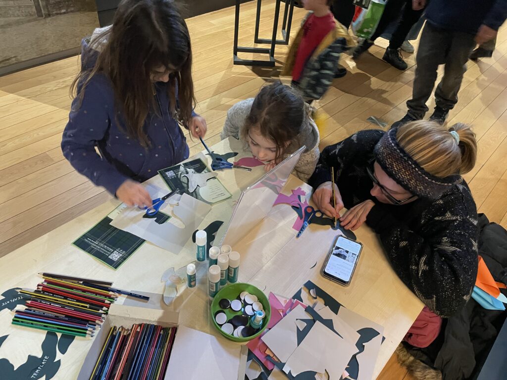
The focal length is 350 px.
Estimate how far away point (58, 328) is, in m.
0.77
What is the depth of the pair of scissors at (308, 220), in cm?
113.8
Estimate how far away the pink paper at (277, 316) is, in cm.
85.6
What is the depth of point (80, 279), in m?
0.85
